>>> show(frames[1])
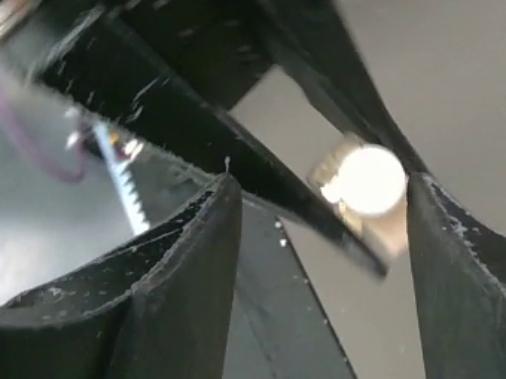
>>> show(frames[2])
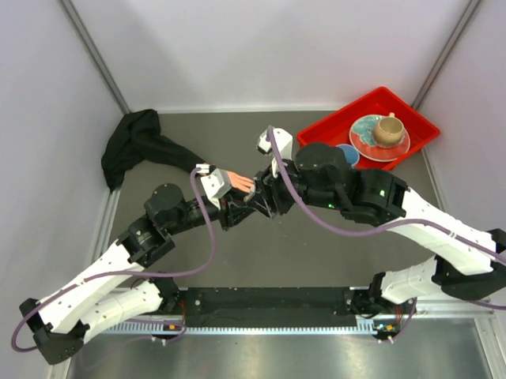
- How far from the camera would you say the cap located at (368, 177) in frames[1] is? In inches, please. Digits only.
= 6.2
